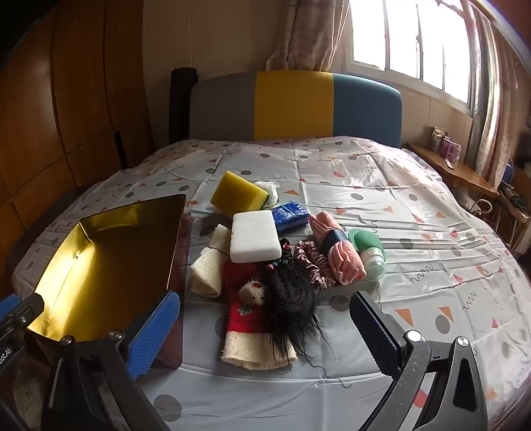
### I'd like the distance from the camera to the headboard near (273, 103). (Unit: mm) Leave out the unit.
837

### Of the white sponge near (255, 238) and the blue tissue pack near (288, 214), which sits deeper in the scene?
blue tissue pack

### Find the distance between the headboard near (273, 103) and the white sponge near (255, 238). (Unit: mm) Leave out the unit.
860

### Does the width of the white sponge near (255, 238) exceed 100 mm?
no

